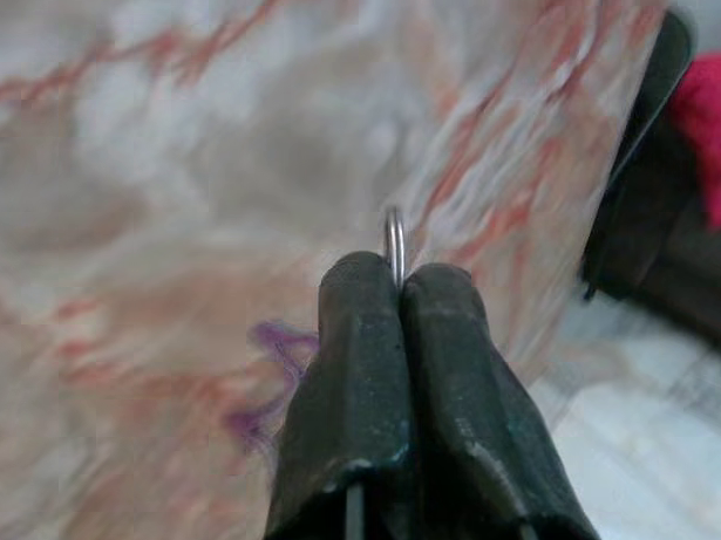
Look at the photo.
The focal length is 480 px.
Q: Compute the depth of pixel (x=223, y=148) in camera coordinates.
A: Approximately 9.1 inches.
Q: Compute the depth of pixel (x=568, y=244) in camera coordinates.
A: Approximately 22.9 inches.
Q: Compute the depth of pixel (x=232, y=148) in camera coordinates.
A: Approximately 9.2 inches.
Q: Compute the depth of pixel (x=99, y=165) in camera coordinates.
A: Approximately 7.9 inches.
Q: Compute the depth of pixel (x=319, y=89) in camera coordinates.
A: Approximately 9.9 inches.
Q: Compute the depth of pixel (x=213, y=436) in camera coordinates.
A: Approximately 13.0 inches.
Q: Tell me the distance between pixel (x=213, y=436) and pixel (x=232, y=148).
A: 8.0 inches or so.
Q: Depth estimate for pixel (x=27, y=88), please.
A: The depth is 6.8 inches.
